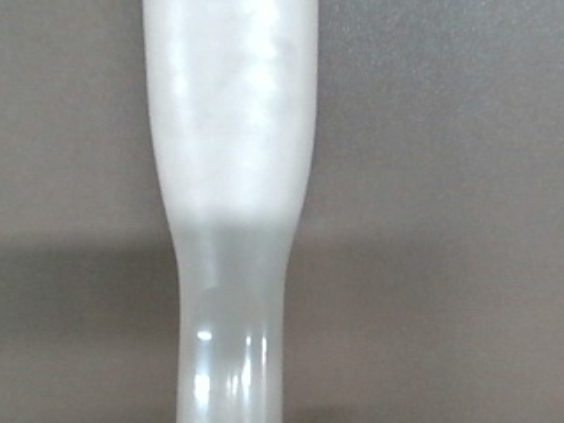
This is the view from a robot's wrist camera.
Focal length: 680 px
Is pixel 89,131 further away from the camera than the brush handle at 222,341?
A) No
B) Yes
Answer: B)
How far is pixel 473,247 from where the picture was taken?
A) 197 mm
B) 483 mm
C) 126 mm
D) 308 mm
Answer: A)
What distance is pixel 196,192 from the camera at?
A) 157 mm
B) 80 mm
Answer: A)
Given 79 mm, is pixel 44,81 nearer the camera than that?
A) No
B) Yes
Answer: A)
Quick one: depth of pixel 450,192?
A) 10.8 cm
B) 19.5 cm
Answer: B)
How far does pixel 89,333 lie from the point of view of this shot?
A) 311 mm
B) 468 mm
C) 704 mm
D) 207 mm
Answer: D)
